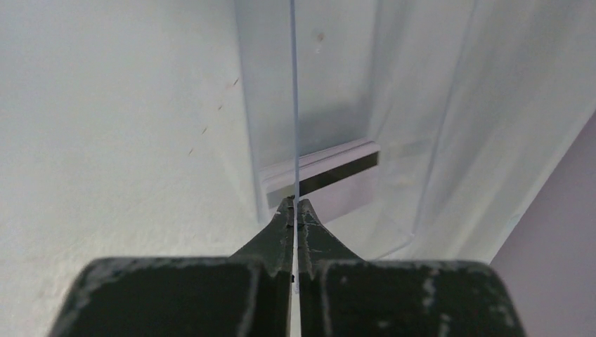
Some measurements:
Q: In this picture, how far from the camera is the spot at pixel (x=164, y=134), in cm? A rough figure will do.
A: The camera is 16 cm from the spot at pixel (x=164, y=134).
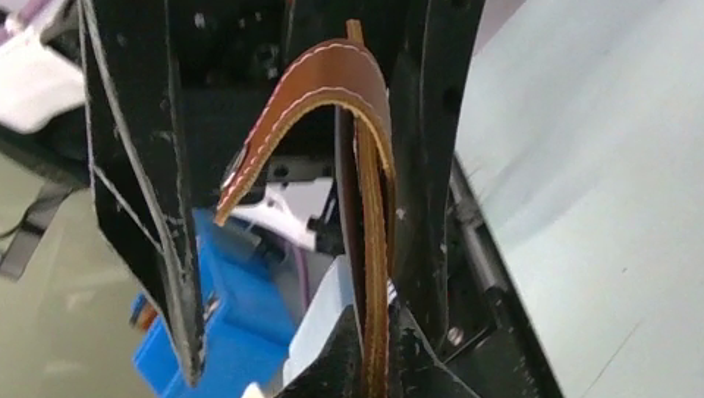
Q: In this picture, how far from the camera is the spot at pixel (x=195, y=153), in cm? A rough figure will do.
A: The camera is 22 cm from the spot at pixel (x=195, y=153).
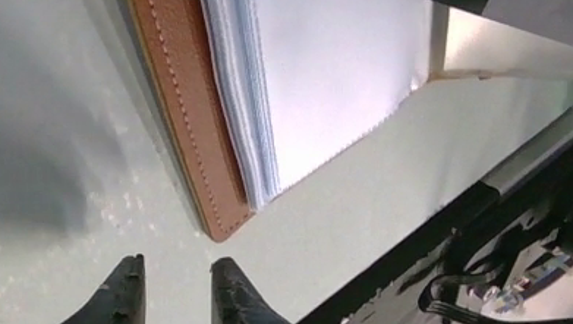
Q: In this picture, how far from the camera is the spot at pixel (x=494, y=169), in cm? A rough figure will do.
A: The camera is 31 cm from the spot at pixel (x=494, y=169).
